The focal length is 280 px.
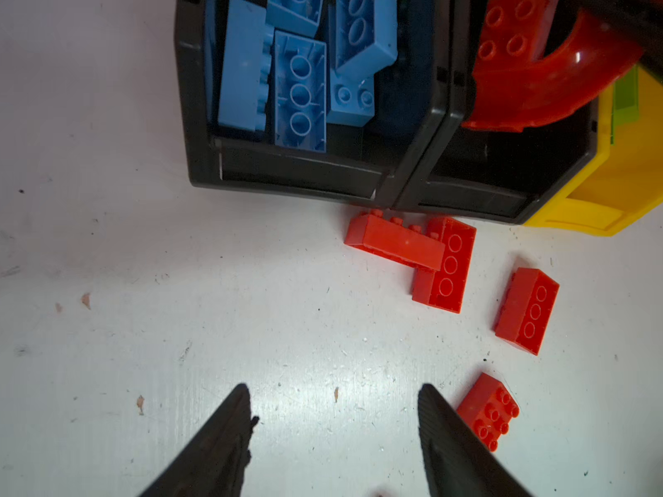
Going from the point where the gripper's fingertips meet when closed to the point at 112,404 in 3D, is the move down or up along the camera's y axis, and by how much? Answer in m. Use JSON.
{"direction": "down", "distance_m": 0.034}

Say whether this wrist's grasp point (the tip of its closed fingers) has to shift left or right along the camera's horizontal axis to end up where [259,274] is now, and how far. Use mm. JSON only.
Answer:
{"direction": "left", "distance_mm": 48}

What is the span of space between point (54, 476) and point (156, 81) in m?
0.212

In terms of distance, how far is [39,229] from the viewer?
0.484ft

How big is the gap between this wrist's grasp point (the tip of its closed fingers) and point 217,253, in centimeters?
11.8

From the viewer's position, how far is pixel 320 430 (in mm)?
200

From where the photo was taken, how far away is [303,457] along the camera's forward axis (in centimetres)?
19.6

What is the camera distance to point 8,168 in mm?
143

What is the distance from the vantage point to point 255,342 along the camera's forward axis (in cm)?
18.5

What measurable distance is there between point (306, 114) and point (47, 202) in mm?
148

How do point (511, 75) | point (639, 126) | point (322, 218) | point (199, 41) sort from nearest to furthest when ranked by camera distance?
1. point (199, 41)
2. point (511, 75)
3. point (322, 218)
4. point (639, 126)

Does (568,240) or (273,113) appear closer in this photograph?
(273,113)

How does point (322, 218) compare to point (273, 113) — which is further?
point (322, 218)

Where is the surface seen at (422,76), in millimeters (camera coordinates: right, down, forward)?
(47, -84, 144)

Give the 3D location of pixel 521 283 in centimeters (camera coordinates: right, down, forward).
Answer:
(17.0, 2.9, 24.8)

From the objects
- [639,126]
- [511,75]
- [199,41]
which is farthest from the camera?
[639,126]

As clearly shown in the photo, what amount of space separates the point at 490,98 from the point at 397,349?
17.1 centimetres

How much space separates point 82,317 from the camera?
0.154m

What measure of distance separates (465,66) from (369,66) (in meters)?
0.053

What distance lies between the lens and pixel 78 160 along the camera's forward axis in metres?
0.152

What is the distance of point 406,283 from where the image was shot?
22.3 centimetres

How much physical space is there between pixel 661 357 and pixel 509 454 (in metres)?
0.265

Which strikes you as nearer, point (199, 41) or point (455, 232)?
point (199, 41)

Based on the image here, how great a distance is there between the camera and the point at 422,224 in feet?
0.737

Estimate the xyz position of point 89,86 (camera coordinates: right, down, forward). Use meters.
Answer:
(-0.134, -0.084, 0.153)

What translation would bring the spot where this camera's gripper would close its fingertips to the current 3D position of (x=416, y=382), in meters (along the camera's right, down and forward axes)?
(0.068, 0.052, 0.131)

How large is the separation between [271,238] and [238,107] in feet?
0.249
